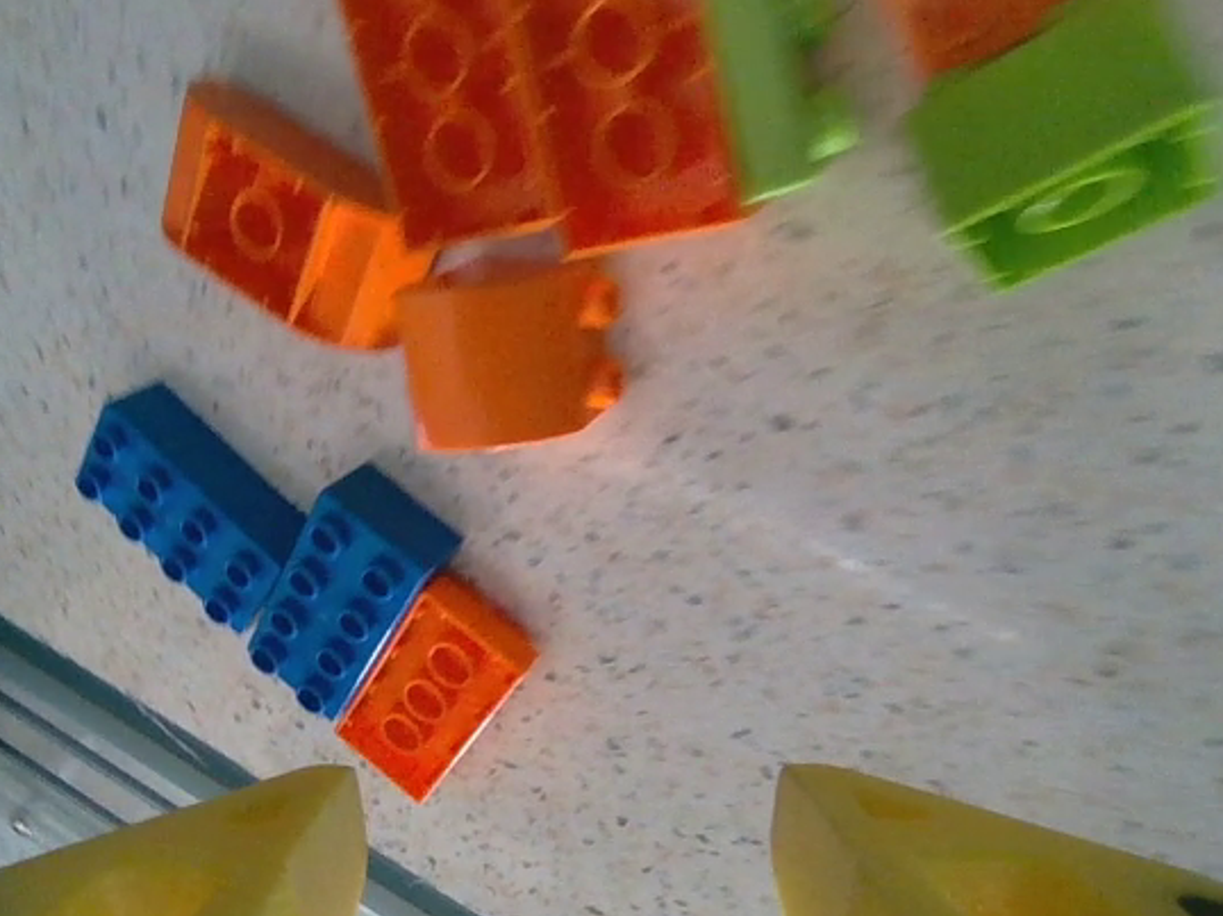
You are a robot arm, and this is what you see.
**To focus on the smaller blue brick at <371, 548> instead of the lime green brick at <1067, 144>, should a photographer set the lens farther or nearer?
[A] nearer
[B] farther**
B

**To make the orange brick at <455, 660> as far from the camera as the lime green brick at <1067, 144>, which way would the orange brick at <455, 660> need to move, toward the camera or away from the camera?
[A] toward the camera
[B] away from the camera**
A

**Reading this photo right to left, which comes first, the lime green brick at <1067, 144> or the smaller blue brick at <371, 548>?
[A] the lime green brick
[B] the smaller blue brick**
A

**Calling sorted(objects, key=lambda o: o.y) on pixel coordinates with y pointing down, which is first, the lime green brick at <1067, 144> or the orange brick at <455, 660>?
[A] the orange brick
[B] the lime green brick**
B

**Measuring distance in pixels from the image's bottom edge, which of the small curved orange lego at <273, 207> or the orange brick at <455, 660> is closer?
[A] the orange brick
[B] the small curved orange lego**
A

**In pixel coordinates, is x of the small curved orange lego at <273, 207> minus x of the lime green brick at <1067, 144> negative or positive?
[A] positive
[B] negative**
B

